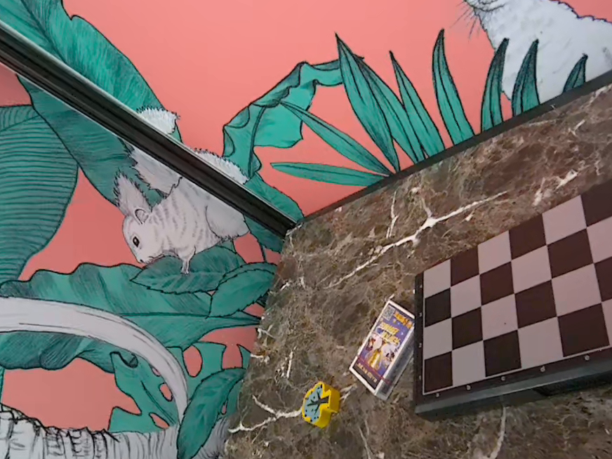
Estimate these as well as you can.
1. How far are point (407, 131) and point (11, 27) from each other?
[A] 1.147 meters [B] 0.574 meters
[B] 0.574 meters
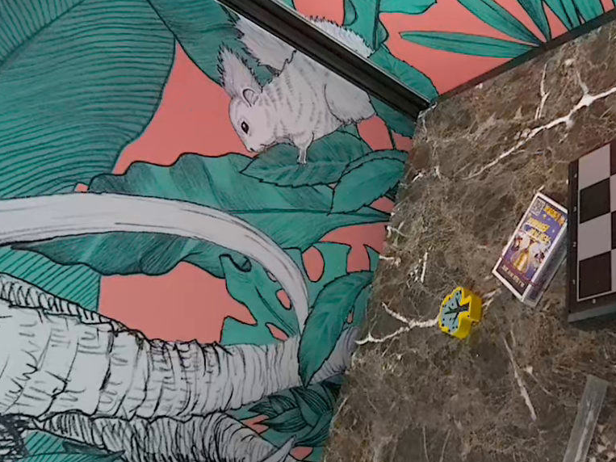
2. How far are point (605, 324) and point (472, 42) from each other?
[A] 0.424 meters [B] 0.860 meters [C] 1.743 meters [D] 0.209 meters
[A] 0.424 meters
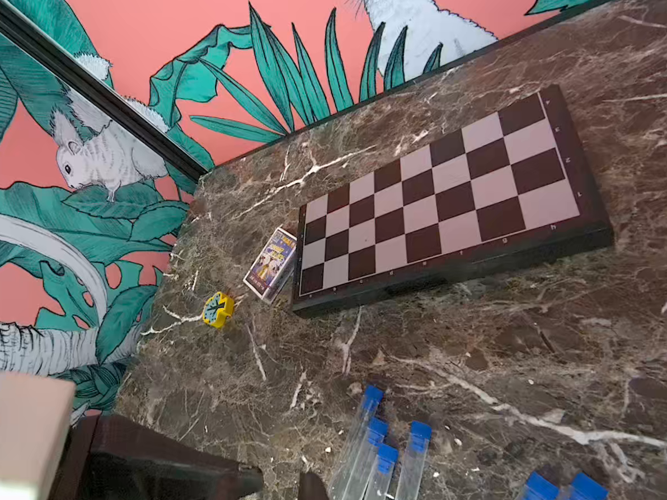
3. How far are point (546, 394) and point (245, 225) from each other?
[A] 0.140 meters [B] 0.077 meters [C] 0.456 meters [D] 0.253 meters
[C] 0.456 meters
